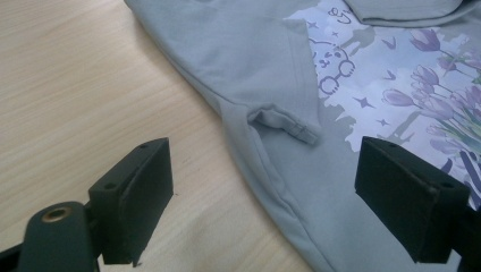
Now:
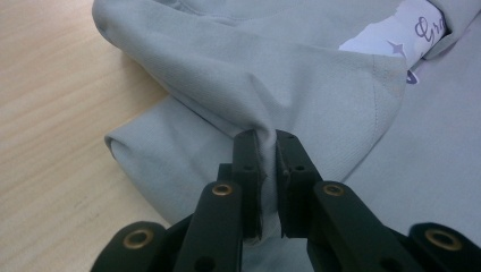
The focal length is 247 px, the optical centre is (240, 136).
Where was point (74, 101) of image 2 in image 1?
[175, 92]
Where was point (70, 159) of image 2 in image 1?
[176, 131]
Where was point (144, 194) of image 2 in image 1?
[234, 156]
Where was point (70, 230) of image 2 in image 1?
[180, 179]
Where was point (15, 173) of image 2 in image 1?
[140, 138]
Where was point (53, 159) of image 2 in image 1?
[164, 131]
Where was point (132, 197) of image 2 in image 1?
[221, 160]
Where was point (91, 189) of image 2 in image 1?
[192, 153]
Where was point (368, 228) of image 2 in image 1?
on the gripper
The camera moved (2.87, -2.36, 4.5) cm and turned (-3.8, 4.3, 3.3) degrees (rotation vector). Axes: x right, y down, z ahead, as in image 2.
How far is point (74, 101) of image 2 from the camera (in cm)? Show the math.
Same point in image 1: (175, 92)
Lens distortion: small
With the camera's turn undone = (175, 92) rotated by (3.8, -4.3, -3.3) degrees = (151, 78)
Disparity in x = 151 - 74 = 77 px
Pixels from centre = 151 - 240 = -89 px
Depth = (focal length * move right - pixels from centre * move ahead) / disparity = (247 * 2.87 - (-89) * 4.5) / 77 = (708.89 - (-400.5)) / 77 = 1109.39 / 77 = 14.4 cm
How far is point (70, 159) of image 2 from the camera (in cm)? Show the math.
Same point in image 1: (176, 131)
Lens distortion: small
With the camera's turn undone = (176, 131) rotated by (3.8, -4.3, -3.3) degrees = (155, 119)
Disparity in x = 155 - 70 = 85 px
Pixels from centre = 155 - 240 = -85 px
Depth = (focal length * move right - pixels from centre * move ahead) / disparity = (247 * 2.87 - (-85) * 4.5) / 85 = (708.89 - (-382.5)) / 85 = 1091.39 / 85 = 12.8 cm
